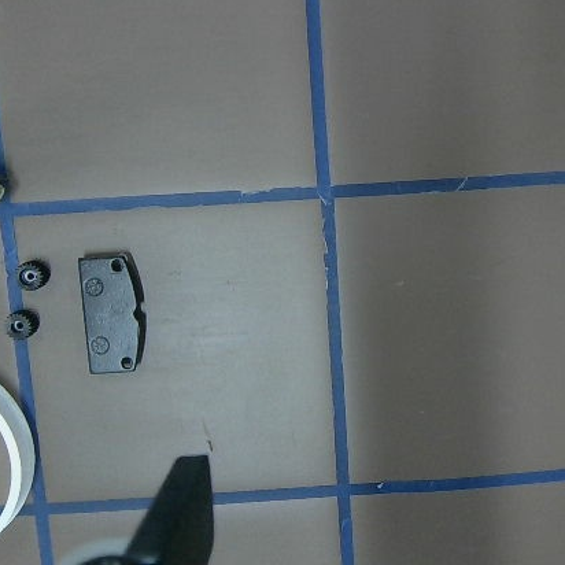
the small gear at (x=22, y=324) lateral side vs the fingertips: left
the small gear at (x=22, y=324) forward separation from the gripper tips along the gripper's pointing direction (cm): 31.7
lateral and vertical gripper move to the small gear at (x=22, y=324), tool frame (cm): left: 26.4, down: 4.4
